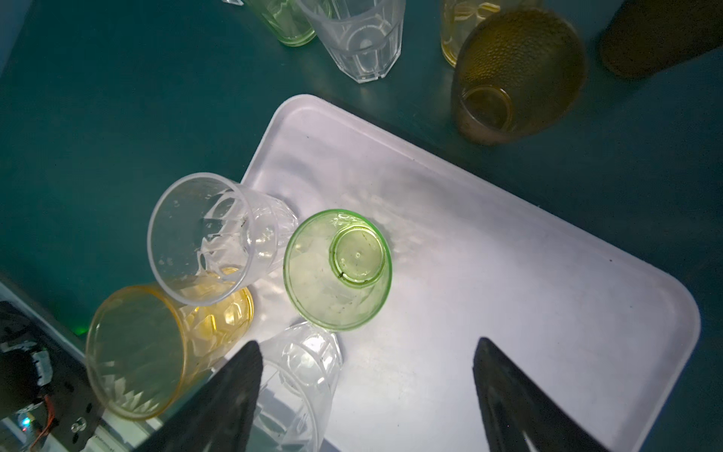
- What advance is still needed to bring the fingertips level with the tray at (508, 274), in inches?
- about 4.4 inches
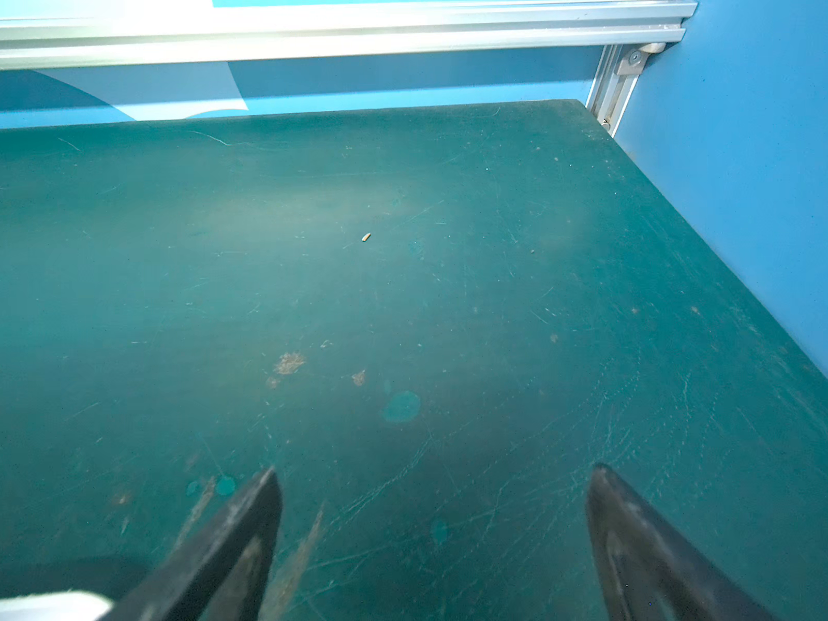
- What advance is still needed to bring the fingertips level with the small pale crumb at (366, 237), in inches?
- about 7.4 inches
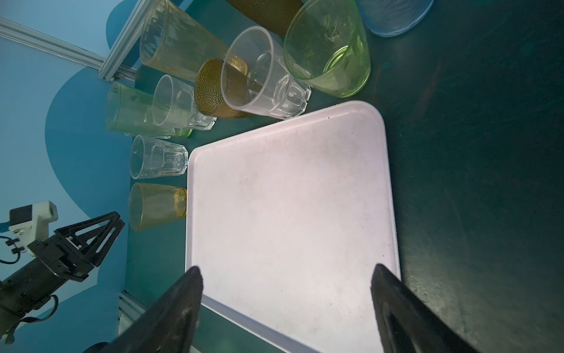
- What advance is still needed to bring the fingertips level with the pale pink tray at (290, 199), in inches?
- about 6.3 inches
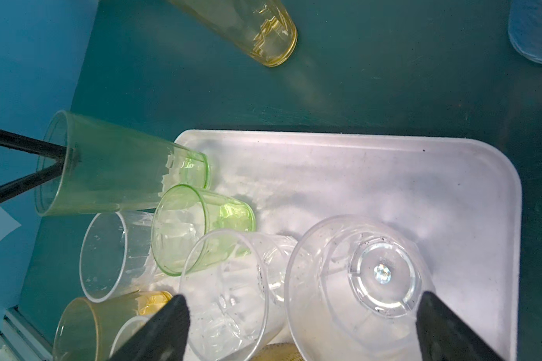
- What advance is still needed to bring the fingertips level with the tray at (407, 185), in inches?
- about 5.0 inches
